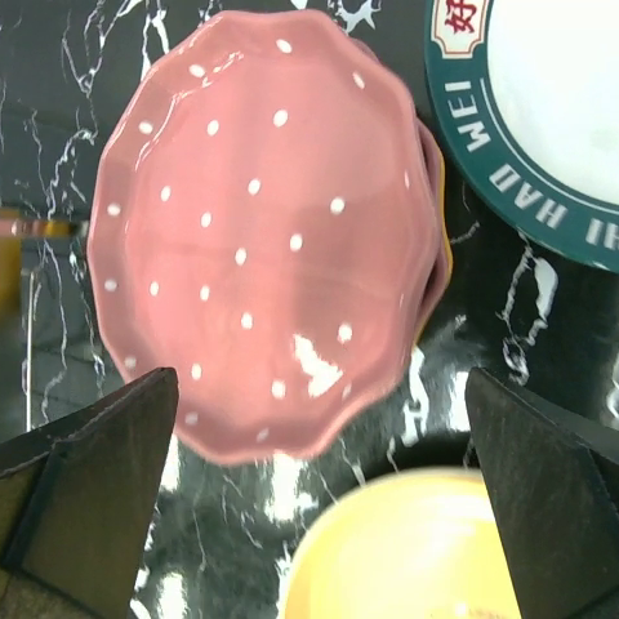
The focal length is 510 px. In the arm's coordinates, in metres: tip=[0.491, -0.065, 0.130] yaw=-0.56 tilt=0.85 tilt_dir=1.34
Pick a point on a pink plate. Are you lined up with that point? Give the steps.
Pink plate: at (265, 232)
Going straight down, the gripper lands at: (369, 354)
Error right in the image ≈ -0.053 m
Error up in the image ≈ 0.051 m
Image right, in the arm's axes = (cos(yaw), sin(yaw)) = (cos(-0.56), sin(-0.56)) = (0.847, -0.531)
Image up, in the arm's axes = (-sin(yaw), cos(yaw)) = (0.531, 0.847)
Move = error right × image right + error up × image up = -0.053 × (0.847, -0.531) + 0.051 × (0.531, 0.847) = (-0.018, 0.071) m
Target = tip + move = (0.491, -0.065) + (-0.018, 0.071) = (0.473, 0.006) m
Distance to move = √((-0.018)² + 0.071²) = 0.073 m
Lined up (within 0.02 m)? 0.073 ≥ 0.02, so no
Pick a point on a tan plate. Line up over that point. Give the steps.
Tan plate: at (408, 548)
Going straight down, the gripper lands at: (369, 354)
Error right in the image ≈ 0.005 m
Error up in the image ≈ -0.106 m
Image right, in the arm's axes = (cos(yaw), sin(yaw)) = (cos(-0.56), sin(-0.56)) = (0.847, -0.531)
Image up, in the arm's axes = (-sin(yaw), cos(yaw)) = (0.531, 0.847)
Move = error right × image right + error up × image up = 0.005 × (0.847, -0.531) + (-0.106) × (0.531, 0.847) = (-0.052, -0.092) m
Target = tip + move = (0.491, -0.065) + (-0.052, -0.092) = (0.439, -0.157) m
Distance to move = √((-0.052)² + (-0.092)²) = 0.106 m
Lined up to begin with (within 0.02 m)? 0.106 ≥ 0.02, so no
